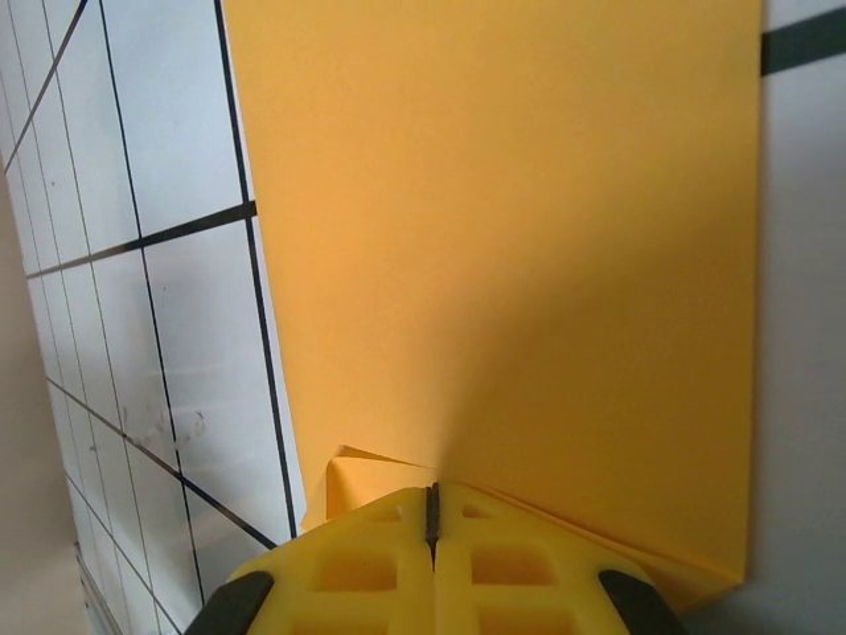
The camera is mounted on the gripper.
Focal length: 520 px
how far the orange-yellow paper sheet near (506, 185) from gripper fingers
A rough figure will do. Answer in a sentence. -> The orange-yellow paper sheet near (506, 185) sits 6 centimeters from the gripper's fingertips.
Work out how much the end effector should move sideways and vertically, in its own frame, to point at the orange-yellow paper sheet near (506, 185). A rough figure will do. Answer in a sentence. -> It's 1 centimeter right and 6 centimeters up in the gripper's frame.
